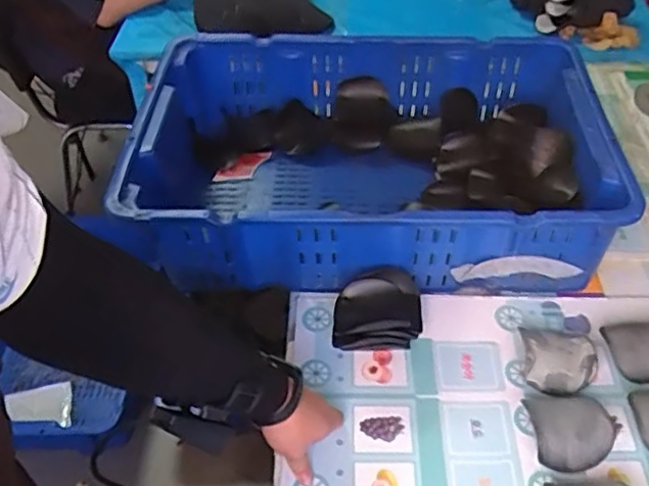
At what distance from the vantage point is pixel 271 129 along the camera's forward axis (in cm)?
117.5

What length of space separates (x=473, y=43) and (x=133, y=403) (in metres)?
1.10

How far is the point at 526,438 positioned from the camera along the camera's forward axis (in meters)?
0.76

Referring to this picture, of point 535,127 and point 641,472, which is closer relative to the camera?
point 641,472

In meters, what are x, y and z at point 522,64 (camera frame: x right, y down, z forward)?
(0.341, -0.307, 1.092)

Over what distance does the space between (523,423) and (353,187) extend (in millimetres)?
481

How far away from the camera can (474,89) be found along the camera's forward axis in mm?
1149

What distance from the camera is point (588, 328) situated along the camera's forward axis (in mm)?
874

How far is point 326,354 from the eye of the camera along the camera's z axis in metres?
0.85

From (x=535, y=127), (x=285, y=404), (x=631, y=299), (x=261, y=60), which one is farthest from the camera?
(x=261, y=60)

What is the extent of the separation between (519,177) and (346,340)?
411mm

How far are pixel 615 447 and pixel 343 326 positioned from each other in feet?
1.15

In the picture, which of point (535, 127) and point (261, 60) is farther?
point (261, 60)

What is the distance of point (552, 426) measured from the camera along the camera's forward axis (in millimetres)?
720

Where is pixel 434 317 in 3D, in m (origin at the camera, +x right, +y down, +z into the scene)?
(0.152, 0.102, 0.882)

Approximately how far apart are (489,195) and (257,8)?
0.74m

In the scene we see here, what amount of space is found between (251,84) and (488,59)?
16.66 inches

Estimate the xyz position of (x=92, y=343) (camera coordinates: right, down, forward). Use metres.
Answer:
(-0.175, 0.076, 0.498)

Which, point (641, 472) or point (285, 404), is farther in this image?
point (641, 472)

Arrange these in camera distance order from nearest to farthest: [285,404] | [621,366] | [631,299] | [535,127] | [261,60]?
[285,404] < [621,366] < [631,299] < [535,127] < [261,60]

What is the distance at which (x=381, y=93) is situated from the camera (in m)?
1.15

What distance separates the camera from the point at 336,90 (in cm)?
115.1

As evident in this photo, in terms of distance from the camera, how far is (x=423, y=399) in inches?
31.30
